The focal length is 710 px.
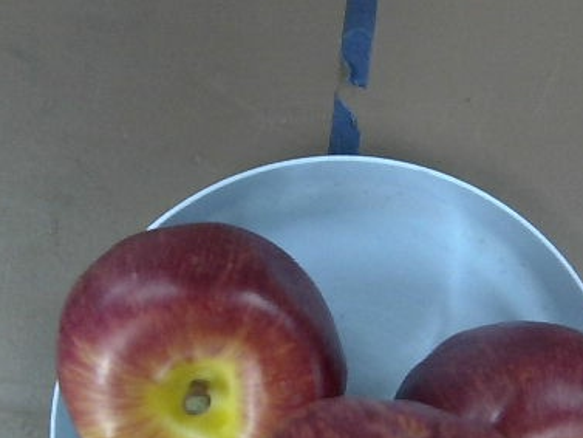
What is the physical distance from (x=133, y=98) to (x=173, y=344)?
10.1 centimetres

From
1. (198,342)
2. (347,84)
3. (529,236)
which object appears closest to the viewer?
(198,342)

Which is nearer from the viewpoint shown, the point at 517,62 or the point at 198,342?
the point at 198,342

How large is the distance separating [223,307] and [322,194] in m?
0.068

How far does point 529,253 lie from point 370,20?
92 millimetres

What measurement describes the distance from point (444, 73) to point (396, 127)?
24 mm

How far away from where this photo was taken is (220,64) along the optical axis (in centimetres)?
24.0

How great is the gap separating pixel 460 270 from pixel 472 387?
0.069m

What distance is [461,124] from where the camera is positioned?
24.0cm

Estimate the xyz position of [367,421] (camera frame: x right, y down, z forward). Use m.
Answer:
(0.013, 0.036, 0.123)

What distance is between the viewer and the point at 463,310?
0.236 metres

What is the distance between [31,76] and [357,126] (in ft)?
0.356

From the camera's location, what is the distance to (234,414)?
0.174 metres

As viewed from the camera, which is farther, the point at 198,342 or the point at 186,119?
the point at 186,119

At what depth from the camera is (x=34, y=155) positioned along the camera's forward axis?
0.796ft

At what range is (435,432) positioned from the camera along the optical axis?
12.1 centimetres

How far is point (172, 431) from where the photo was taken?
0.173 m

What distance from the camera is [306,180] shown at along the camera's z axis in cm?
22.5

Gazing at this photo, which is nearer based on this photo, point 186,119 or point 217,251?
point 217,251

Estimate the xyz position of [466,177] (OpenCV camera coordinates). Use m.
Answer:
(0.059, -0.014, 0.240)

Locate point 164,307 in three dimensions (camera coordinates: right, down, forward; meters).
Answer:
(-0.031, 0.021, 0.172)

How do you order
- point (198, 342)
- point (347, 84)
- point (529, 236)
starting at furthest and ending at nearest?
1. point (347, 84)
2. point (529, 236)
3. point (198, 342)

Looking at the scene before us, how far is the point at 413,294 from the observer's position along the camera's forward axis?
0.775 feet
